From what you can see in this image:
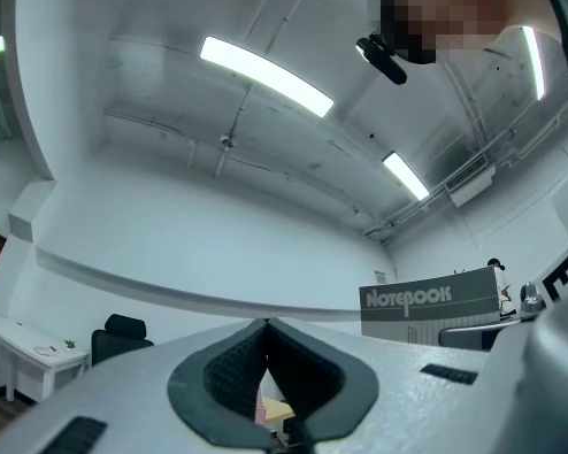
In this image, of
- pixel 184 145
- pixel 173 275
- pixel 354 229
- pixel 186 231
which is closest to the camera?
pixel 173 275

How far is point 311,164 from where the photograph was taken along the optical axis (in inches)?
102.92

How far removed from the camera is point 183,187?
6.383ft

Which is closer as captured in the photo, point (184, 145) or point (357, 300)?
point (184, 145)

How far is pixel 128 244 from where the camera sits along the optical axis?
1.277m

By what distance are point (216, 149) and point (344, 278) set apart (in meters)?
2.632

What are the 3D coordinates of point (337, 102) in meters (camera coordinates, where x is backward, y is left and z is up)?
(-1.924, -0.703, 1.563)

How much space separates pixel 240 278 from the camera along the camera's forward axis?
69.74 inches

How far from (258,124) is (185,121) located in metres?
0.952

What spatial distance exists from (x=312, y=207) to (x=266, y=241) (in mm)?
1231

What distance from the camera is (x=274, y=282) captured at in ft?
6.471

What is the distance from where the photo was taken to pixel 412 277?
11.100 feet

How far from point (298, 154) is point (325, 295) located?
6.716 ft

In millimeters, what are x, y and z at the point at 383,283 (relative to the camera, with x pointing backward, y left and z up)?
(-3277, -2064, -1133)

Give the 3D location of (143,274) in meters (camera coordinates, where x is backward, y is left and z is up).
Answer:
(-1.241, 1.269, -0.426)

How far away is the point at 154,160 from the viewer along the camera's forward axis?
6.222 ft

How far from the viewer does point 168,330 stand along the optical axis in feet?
3.986

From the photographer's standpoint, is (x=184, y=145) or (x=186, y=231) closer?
(x=186, y=231)

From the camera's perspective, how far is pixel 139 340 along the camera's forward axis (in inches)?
38.83

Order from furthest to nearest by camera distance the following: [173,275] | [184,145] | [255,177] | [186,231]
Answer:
[255,177] > [184,145] > [186,231] > [173,275]

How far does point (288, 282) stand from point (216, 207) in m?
1.296

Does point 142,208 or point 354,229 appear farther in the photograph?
point 354,229

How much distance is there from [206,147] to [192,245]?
3.946ft
